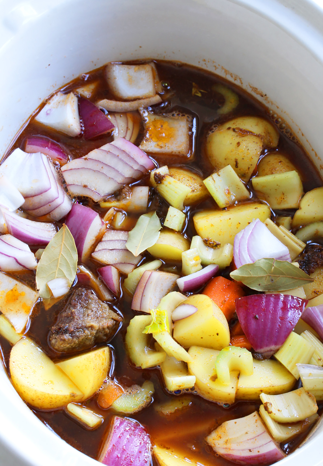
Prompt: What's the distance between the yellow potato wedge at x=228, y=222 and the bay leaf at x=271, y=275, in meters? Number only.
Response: 0.047

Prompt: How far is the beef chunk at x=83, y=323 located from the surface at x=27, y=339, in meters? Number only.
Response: 0.041

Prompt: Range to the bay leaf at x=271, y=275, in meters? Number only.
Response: 0.337

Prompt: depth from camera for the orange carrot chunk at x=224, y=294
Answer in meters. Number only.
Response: 0.343

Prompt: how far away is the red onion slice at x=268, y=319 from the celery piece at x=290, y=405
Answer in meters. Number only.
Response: 0.053

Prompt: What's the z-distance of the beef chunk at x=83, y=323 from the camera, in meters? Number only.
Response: 0.325

